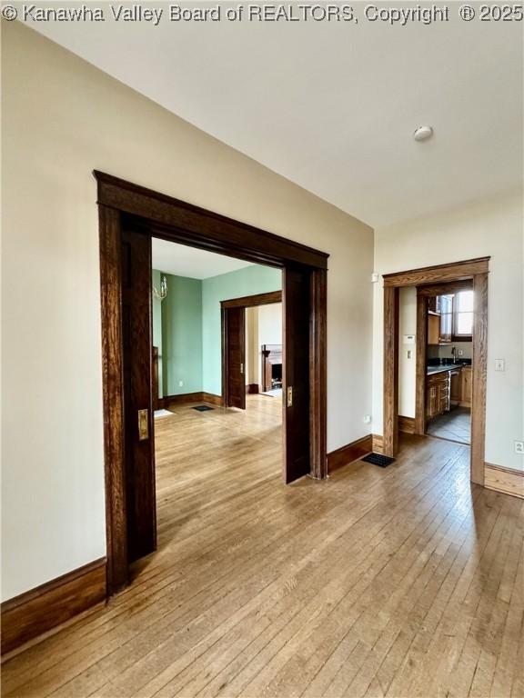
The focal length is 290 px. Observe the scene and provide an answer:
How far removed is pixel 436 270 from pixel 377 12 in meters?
2.41

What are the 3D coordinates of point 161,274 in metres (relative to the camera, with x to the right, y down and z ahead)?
(-2.16, -1.61, 6.14)

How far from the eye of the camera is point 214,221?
2.03m

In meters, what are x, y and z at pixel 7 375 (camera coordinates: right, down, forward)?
(-1.16, 0.12, 1.30)

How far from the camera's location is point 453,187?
2.71m

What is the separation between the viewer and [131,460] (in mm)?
1796

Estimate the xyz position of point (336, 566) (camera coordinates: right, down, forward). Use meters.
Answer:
(0.48, 1.41, 1.86)

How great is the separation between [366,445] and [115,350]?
10.4ft

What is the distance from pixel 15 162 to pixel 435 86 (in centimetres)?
225

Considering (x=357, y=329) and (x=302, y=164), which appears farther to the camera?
(x=357, y=329)

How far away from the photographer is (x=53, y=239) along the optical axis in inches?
55.9

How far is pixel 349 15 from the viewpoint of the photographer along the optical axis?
131cm

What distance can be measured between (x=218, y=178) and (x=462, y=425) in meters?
5.33

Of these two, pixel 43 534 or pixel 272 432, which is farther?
pixel 272 432

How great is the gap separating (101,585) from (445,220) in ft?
13.9

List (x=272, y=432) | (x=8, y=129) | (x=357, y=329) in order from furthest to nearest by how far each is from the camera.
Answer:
1. (x=272, y=432)
2. (x=357, y=329)
3. (x=8, y=129)

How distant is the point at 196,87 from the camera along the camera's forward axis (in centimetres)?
166

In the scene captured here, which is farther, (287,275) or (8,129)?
(287,275)

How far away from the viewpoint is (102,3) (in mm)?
1291

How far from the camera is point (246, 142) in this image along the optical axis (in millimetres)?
2119

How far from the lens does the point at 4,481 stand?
1.30 m

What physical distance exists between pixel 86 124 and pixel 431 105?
2.03m

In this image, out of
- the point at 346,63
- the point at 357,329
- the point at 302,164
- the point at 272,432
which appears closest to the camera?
the point at 346,63
